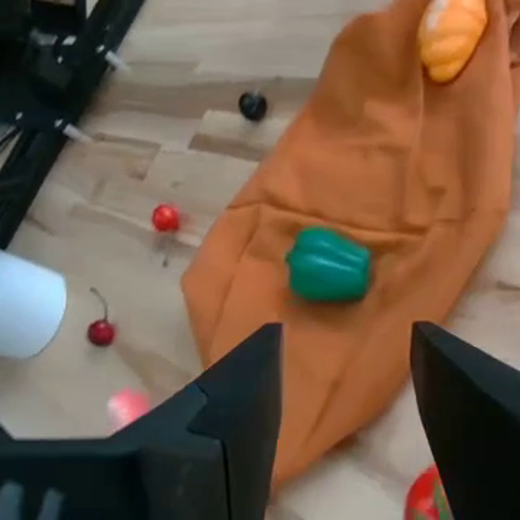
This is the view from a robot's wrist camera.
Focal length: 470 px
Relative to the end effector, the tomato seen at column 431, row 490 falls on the right.
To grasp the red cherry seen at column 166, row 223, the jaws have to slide left.
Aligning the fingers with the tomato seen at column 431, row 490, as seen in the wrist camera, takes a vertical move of 5 in down.
